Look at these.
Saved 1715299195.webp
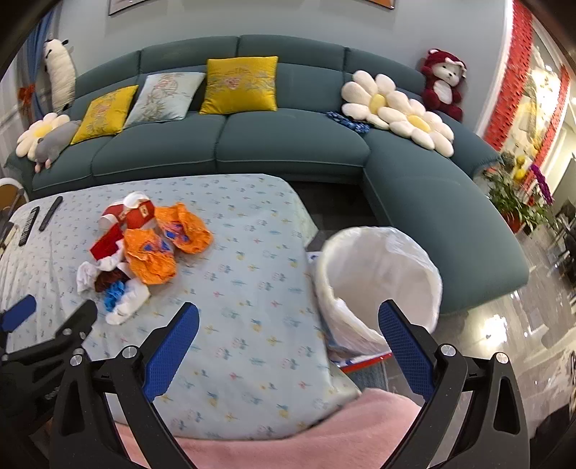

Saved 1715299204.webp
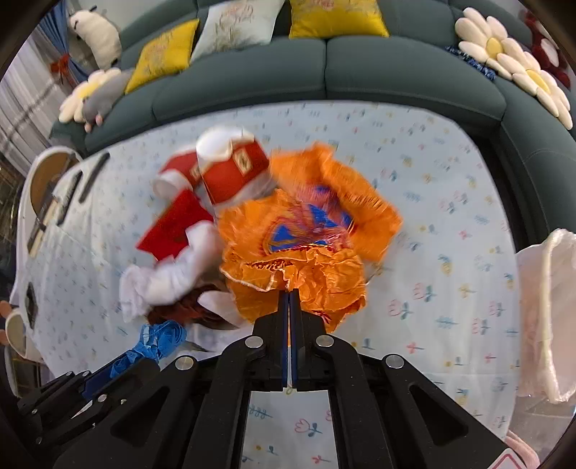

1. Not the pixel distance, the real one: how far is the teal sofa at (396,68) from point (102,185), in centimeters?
86.3
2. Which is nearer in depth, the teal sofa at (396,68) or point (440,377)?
point (440,377)
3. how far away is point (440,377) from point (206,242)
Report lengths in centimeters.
24.1
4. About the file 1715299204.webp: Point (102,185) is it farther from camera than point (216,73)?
No.
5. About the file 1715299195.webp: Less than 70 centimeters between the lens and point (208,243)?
Yes.
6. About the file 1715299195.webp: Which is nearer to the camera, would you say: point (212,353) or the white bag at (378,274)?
point (212,353)
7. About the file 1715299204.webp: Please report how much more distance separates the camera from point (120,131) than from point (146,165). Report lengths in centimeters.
41.4
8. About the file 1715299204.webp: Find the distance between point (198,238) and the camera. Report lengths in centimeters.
17.5
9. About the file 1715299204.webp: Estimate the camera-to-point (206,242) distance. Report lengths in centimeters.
17.6
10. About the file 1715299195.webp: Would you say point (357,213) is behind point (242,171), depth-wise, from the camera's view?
Yes.
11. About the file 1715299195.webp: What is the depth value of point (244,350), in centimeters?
29.5
